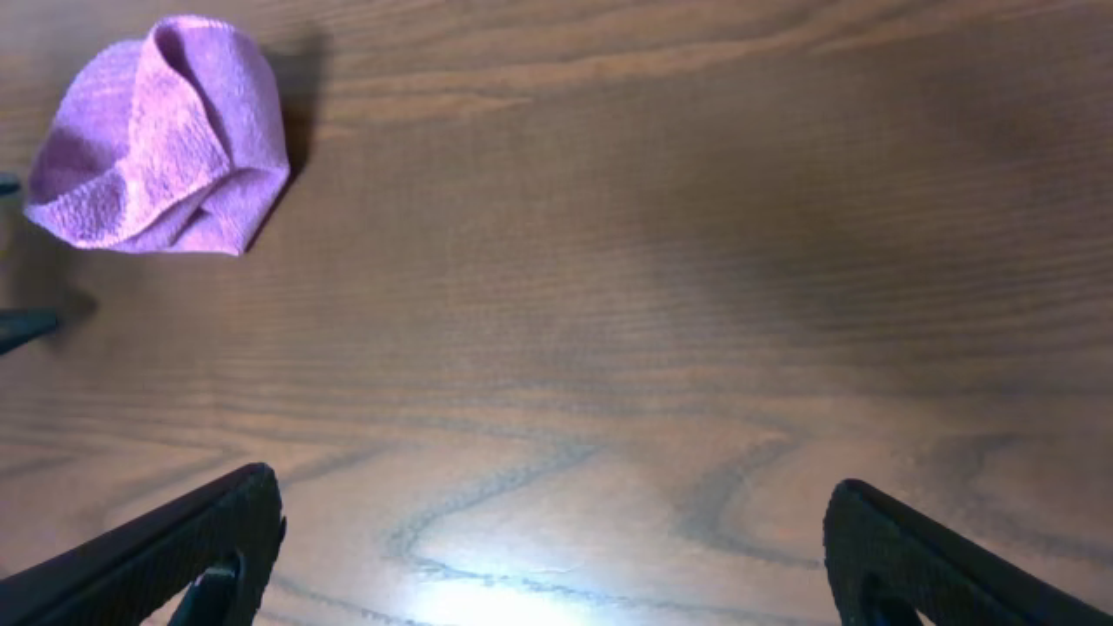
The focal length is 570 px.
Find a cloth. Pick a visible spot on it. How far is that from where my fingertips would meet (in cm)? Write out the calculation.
Where the fingertips would meet: at (550, 518), depth ≈ 9.5 cm
Cloth: at (160, 171), depth ≈ 29.1 cm
Forward = object depth − fingertip depth = 29.1 − 9.5 = 19.6 cm
Right of the fingertips ≈ -20.3 cm
Down from the fingertips ≈ -10.7 cm
Straight-line distance = √(forward² + right² + down²) = √(19.6² + (-20.3)² + (-10.7)²) = 30.2 cm
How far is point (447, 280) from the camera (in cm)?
29.2
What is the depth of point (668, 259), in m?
0.265
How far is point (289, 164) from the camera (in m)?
0.324
